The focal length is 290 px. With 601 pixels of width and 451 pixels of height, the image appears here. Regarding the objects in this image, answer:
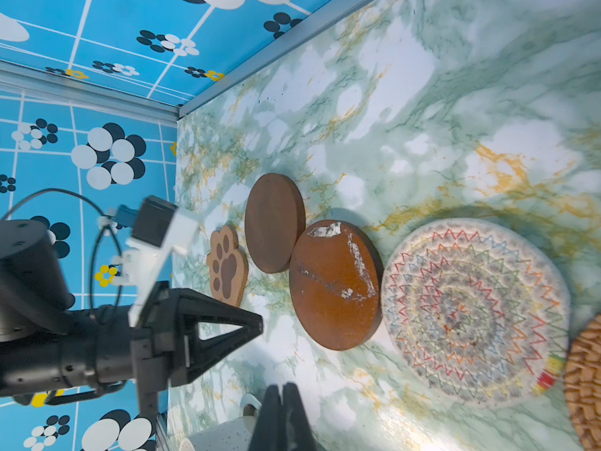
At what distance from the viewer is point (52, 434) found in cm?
59.7

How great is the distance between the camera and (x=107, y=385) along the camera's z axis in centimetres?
22.5

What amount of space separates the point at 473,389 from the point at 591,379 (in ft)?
0.176

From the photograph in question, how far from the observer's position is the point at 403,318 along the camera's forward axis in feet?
0.709

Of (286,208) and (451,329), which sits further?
(286,208)

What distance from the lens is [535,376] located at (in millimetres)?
161

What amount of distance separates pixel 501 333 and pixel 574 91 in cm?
12.3

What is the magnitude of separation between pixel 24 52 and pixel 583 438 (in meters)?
0.763

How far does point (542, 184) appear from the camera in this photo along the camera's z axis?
167mm

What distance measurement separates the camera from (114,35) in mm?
407

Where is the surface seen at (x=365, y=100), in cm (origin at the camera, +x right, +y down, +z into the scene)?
(5.4, -9.8, 25.4)

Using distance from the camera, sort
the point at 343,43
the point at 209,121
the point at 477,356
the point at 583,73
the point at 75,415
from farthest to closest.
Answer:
1. the point at 75,415
2. the point at 209,121
3. the point at 343,43
4. the point at 477,356
5. the point at 583,73

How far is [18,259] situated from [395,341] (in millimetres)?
258

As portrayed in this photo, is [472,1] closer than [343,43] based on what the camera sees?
Yes

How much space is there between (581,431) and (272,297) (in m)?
0.265

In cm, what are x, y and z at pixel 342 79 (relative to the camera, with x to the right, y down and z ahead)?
(3.7, -12.3, 27.3)

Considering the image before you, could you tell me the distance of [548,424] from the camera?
0.533ft

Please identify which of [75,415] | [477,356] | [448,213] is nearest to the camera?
[477,356]

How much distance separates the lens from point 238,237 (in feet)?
1.362

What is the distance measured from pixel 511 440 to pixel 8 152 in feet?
2.624

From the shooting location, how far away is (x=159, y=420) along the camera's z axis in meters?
0.737

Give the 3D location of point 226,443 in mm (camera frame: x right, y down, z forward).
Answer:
(-80, 219, 304)

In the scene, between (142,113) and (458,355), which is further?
(142,113)
